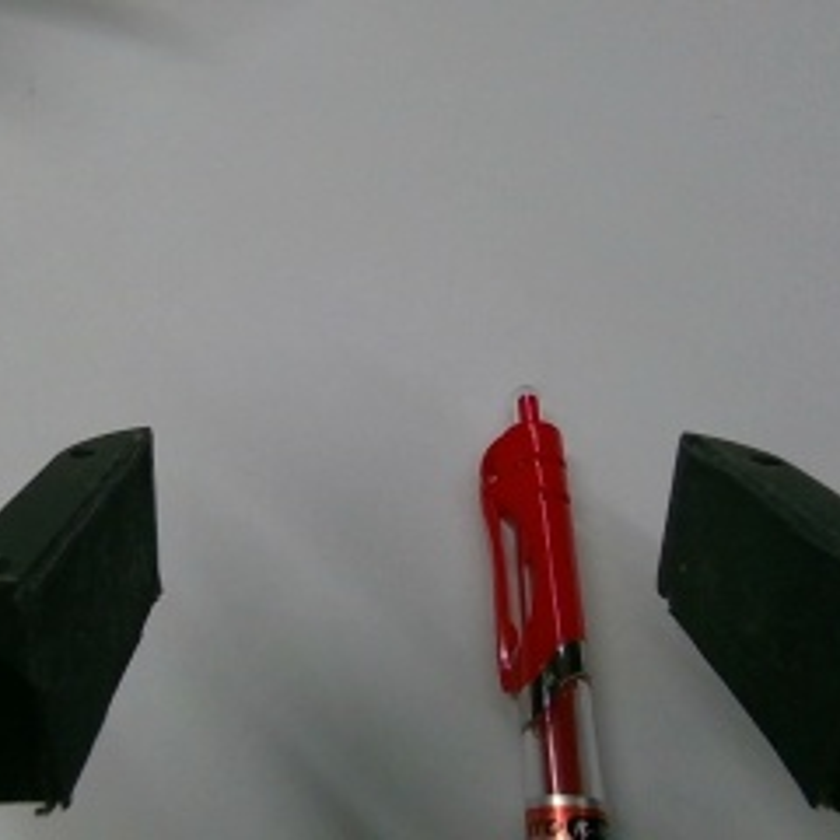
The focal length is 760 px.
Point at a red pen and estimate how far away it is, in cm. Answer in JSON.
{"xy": [523, 467], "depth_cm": 13.9}
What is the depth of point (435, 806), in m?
0.116
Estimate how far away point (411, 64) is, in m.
0.238
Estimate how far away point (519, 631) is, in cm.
12.5
